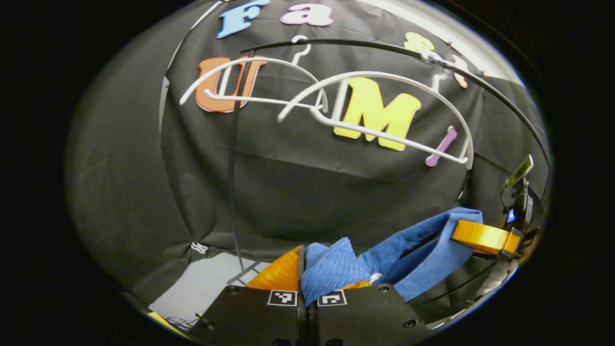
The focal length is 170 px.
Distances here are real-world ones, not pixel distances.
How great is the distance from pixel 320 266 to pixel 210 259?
1199mm

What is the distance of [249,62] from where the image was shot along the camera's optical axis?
0.987 ft

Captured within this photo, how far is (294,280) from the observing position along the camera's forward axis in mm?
80

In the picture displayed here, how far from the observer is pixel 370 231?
0.814 metres

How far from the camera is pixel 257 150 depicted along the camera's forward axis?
589 millimetres

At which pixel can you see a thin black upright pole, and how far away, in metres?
(231, 164), 0.432 metres

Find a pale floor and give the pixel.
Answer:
[198, 288]

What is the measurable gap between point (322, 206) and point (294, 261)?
621mm

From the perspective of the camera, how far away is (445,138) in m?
0.562

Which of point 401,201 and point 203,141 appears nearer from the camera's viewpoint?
point 203,141

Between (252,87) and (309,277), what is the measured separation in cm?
64.0

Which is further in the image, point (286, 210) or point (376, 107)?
point (286, 210)

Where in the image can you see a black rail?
(391,49)

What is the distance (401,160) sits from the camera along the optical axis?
611 millimetres

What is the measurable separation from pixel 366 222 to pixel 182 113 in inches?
42.01

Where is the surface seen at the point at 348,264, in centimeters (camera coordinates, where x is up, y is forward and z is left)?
(-6.9, 9.0, -2.8)

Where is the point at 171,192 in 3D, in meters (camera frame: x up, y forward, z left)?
(-0.106, 0.596, 0.686)

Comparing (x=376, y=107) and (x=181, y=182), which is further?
(x=181, y=182)

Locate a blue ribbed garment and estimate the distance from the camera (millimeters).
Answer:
(340, 267), 87 millimeters

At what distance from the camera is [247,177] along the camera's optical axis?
0.636 meters

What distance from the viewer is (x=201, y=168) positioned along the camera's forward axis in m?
0.633
